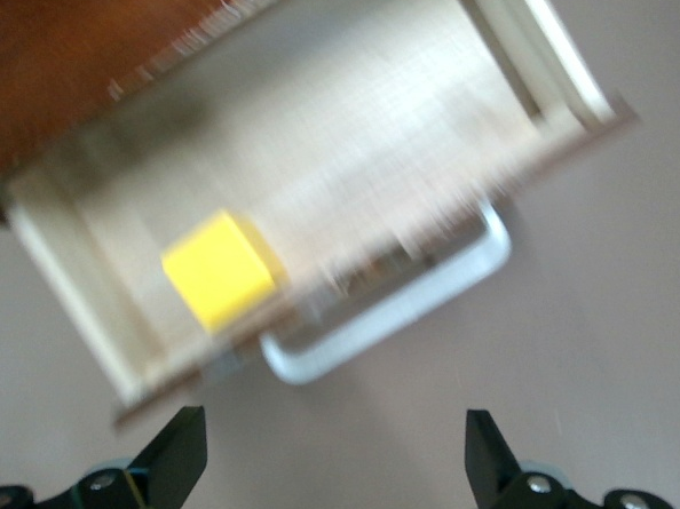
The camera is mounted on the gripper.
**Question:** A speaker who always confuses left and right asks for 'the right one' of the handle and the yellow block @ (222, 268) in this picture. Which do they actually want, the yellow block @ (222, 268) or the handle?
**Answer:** the yellow block

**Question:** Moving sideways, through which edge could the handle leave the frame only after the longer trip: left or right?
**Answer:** left

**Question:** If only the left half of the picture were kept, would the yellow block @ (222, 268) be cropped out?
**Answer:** no

